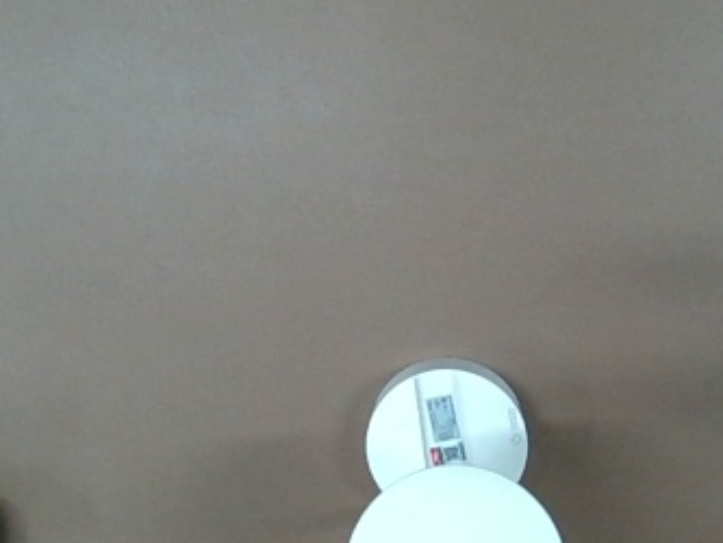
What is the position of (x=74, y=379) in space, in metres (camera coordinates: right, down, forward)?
(-0.217, 0.083, 0.656)

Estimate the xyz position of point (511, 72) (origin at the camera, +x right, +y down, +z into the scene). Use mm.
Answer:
(106, -138, 596)

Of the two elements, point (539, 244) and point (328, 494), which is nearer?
point (539, 244)

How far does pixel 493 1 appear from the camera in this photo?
0.592 meters

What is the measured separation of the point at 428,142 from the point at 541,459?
0.252 m

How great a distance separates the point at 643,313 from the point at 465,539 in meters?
0.261

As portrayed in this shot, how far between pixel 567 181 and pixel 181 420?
34.1 centimetres

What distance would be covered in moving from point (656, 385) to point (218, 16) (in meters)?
0.413

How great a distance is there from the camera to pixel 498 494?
17.07 inches

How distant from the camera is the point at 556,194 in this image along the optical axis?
60.4 centimetres

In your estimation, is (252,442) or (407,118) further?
(252,442)

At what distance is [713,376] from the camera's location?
608mm

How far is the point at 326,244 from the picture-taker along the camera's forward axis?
2.049 ft

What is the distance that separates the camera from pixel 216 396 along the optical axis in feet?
2.123

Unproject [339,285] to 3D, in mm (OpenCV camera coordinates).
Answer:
(-15, 11, 627)

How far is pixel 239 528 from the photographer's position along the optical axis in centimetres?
65.9

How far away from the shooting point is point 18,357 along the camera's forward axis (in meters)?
0.657

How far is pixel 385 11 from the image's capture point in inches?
23.62

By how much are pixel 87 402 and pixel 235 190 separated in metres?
0.201

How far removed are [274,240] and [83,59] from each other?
0.181m
